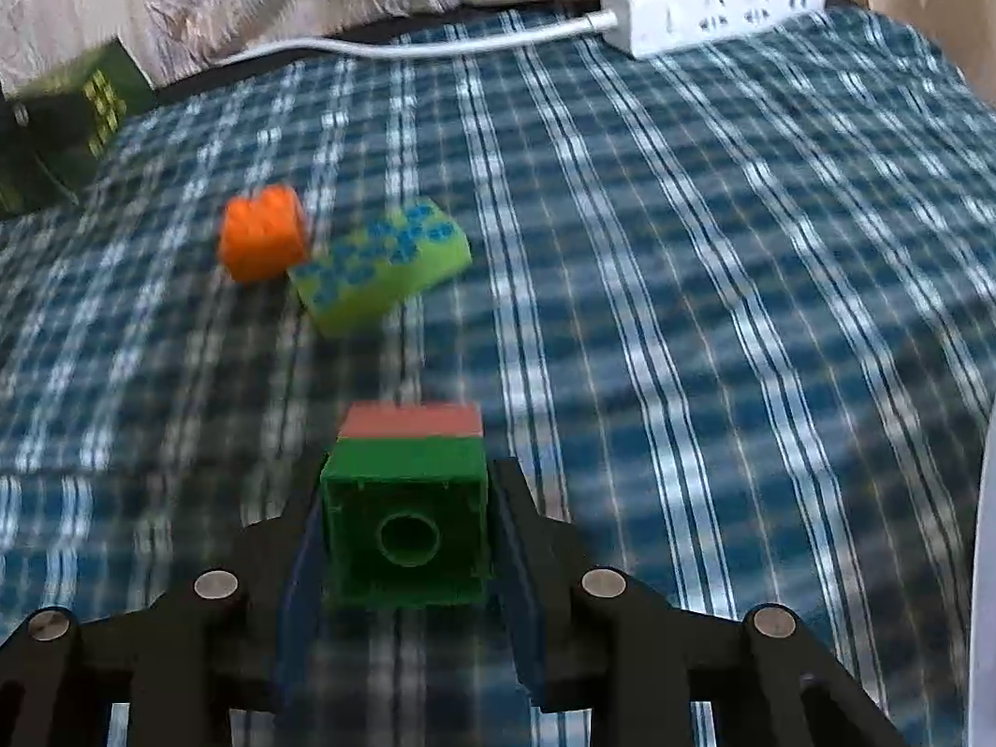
Find the true width of the orange brick at (262, 238). No need to be exact.
37 mm
ok so the orange brick at (262, 238) and the power strip, which one is further away from the camera in this shot
The power strip
How far is the power strip at (710, 6) located from the orange brick at (262, 238)? No need to be exact.
291 mm
